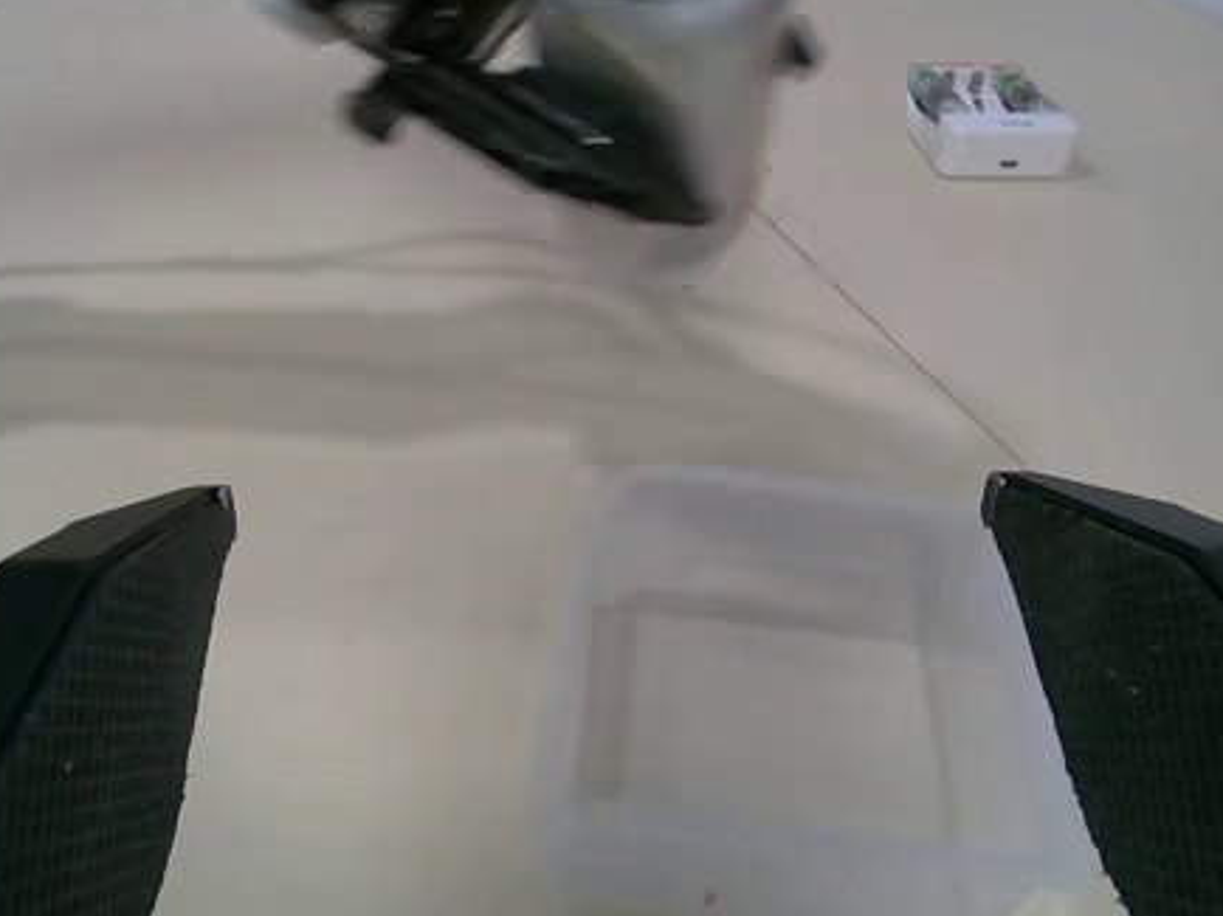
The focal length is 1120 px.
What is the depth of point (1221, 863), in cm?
7.0
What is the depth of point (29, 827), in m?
0.063
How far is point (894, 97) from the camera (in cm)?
61.2
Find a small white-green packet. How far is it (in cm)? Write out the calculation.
Position in the image: (996, 114)
Edge pixels: (908, 121), (1075, 121)
Size in pixels = 1075 - 908 = 167 px
True size ~ 7.7 cm
Distance from the camera = focal length * true size / size in pixels = 1120 * 7.7 / 167 = 51.6 cm
